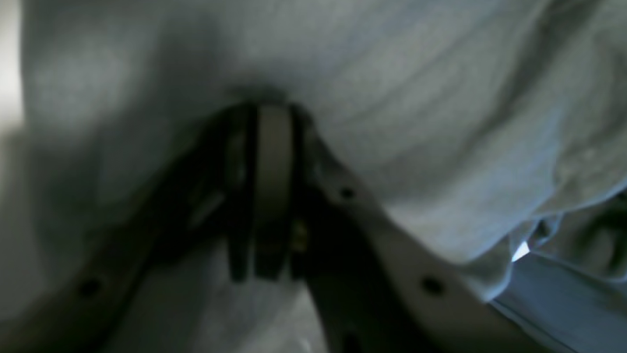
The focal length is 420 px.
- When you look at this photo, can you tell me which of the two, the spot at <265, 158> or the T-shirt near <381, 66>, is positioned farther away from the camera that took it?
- The T-shirt near <381, 66>.
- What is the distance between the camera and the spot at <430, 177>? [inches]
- 5.5 in.
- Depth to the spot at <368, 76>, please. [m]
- 0.123 m.
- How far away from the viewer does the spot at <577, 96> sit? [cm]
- 15.8 cm.
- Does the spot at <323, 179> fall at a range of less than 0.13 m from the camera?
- Yes.
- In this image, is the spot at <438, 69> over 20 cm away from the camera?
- No.
